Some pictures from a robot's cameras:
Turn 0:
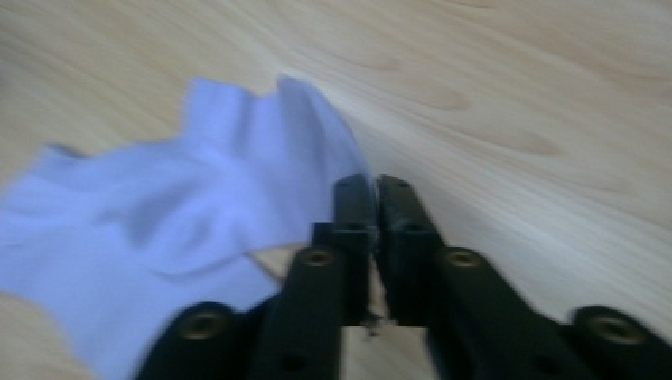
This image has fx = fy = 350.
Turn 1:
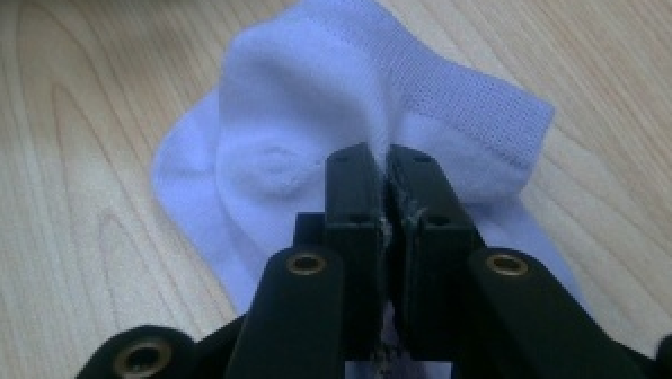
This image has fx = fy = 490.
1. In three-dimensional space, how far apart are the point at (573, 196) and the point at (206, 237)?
0.101 m
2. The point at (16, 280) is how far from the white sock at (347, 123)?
0.102 m
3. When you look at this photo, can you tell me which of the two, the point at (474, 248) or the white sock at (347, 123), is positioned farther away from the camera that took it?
the white sock at (347, 123)
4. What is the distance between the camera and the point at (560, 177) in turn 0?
0.167 m
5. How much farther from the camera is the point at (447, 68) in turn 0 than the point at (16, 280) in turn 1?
0.056 m
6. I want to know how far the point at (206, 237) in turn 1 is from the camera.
0.129 m
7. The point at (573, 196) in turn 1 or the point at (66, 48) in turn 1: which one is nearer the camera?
the point at (573, 196) in turn 1
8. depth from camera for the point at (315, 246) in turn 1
0.076 m
